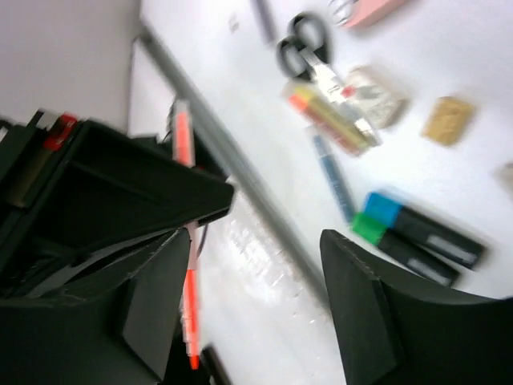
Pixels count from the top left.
grip width for the blue-ended black highlighter: 1 inch
nearer item, the scissors vs the orange pen at (x=182, y=132): the orange pen
the blue-ended black highlighter z distance from camera: 11 inches
